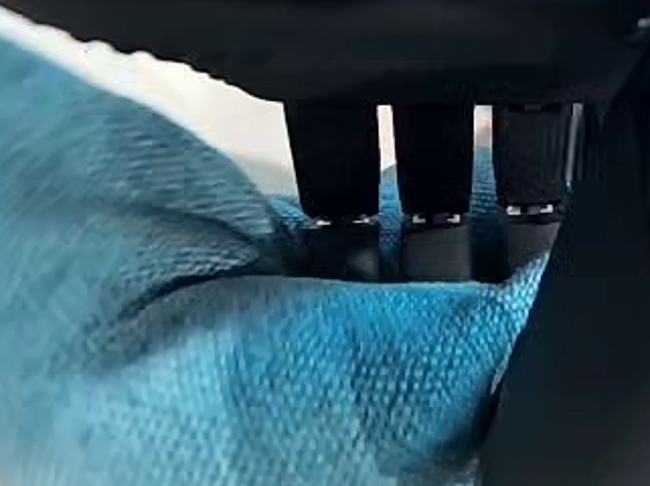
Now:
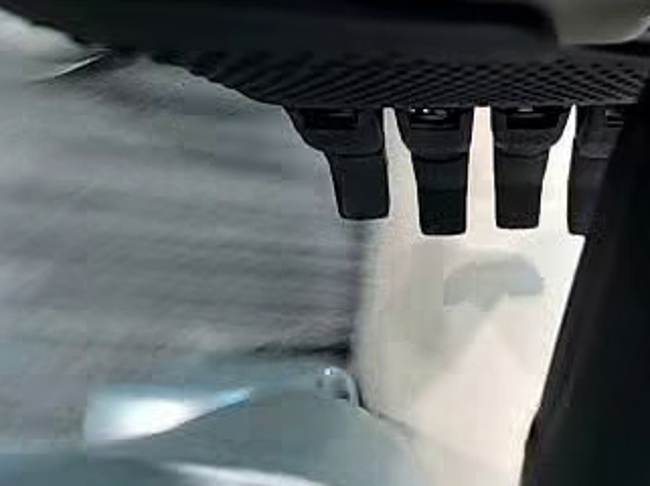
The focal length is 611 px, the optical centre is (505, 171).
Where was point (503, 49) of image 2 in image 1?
on the gripper
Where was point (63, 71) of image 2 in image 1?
out of view
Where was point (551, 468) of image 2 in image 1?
on the gripper
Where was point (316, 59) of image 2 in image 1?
on the gripper
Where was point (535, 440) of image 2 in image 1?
on the gripper
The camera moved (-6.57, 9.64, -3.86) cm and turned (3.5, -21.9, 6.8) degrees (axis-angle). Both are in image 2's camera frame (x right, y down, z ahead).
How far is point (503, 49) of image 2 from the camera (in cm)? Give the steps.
Match in image 1: it moves with the camera, so can't triangulate
Estimated depth ≈ 6.6 cm
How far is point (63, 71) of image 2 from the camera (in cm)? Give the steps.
Match in image 1: out of view, so can't triangulate
Estimated depth ≈ 65.8 cm
